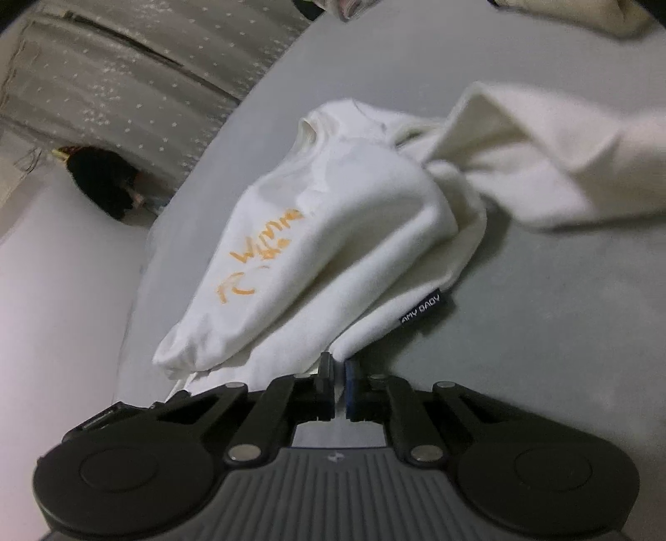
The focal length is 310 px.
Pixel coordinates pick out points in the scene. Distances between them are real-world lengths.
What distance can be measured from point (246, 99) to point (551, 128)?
131.5 cm

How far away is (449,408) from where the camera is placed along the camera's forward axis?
0.076 meters

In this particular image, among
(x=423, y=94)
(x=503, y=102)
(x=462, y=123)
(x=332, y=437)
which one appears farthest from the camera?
(x=423, y=94)

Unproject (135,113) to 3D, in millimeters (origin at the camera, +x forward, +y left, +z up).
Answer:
(1780, 1591, 1395)

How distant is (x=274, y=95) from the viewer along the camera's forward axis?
67.4 cm

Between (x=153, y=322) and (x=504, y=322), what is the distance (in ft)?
2.607

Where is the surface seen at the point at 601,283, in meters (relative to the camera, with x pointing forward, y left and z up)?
(0.089, -0.106, 0.002)

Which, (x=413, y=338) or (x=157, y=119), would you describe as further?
(x=157, y=119)

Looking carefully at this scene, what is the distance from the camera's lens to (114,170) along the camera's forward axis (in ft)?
6.366

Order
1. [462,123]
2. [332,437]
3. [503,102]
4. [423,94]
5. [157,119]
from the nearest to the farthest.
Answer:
[503,102], [462,123], [332,437], [423,94], [157,119]

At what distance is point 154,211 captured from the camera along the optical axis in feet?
7.950

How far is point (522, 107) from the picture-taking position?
0.295ft

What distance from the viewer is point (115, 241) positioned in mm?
2055

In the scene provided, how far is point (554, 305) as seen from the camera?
103 mm

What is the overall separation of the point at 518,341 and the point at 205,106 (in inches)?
100.05

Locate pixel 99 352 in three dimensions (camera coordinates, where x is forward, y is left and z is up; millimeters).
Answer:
(1499, 1478, -397)

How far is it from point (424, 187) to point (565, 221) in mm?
68

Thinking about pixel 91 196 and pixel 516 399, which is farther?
pixel 91 196

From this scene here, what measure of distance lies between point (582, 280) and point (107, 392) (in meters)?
2.043

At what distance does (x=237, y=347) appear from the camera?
172mm

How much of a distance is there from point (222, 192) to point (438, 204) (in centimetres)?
59.6

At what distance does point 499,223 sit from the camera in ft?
0.438

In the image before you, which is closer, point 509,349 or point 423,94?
point 509,349
